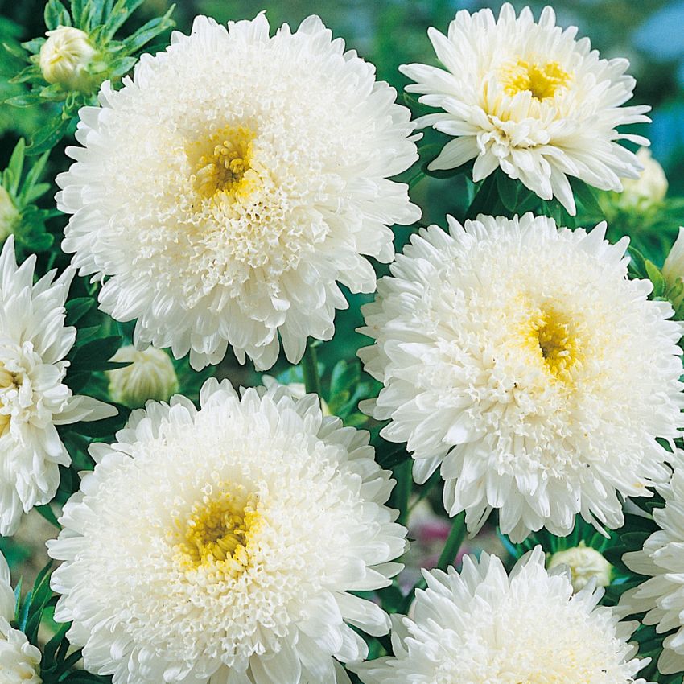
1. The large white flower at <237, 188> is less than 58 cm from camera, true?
yes
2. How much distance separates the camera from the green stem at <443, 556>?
42.6 cm
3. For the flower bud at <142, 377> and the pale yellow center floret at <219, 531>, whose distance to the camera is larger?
the flower bud
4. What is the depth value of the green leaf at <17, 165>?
46.3 cm
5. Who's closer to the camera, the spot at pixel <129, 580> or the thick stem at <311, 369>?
the spot at pixel <129, 580>
